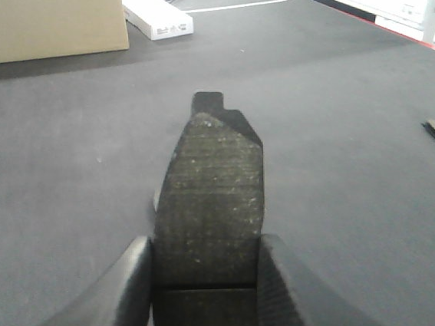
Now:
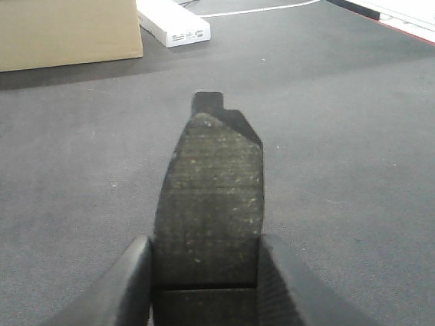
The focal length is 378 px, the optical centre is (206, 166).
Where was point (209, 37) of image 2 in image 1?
[191, 31]
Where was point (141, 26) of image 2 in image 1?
[128, 21]
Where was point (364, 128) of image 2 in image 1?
[329, 109]
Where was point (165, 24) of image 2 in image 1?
[149, 19]
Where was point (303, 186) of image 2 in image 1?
[269, 158]
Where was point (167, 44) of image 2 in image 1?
[152, 37]
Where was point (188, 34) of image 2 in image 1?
[172, 28]
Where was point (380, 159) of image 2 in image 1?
[340, 135]
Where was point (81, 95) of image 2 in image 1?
[70, 83]
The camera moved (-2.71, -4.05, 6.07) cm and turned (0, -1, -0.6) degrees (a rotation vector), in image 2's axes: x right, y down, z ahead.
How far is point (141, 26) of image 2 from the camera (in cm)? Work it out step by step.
Match in image 1: (128, 21)
Lens distortion: small
With the camera's turn undone = (128, 21) rotated by (0, 1, 0.6) degrees = (136, 21)
Parallax in x = 136 - 141 = -5 px, too small to triangulate
Depth: about 123.9 cm
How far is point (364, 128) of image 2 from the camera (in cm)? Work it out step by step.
Match in image 1: (329, 109)
Lens distortion: small
With the camera's turn undone = (329, 109) rotated by (0, 1, 0.6) degrees = (337, 110)
Parallax in x = 337 - 364 = -27 px
Pixels from centre = 337 - 206 = 131 px
Depth = (focal length * move right - pixels from centre * move ahead) / parallax = (378 * (-2.71) - 131 * 6.07) / (-27) = (-1024.38 - 795.17) / (-27) = -1819.55 / (-27) = 67.4 cm
